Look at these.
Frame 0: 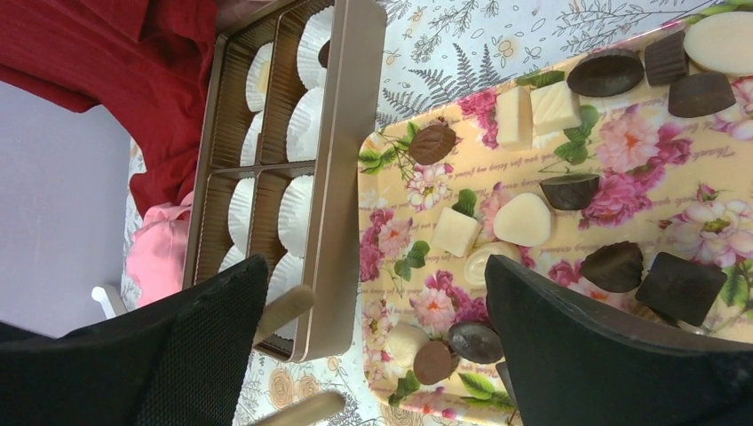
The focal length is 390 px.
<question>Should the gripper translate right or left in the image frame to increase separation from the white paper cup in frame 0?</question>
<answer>right</answer>
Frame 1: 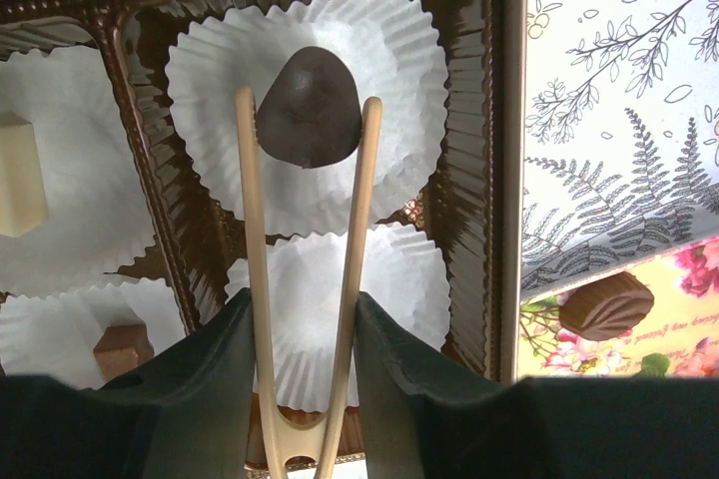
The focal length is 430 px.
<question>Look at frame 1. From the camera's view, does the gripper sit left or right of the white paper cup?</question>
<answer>right</answer>
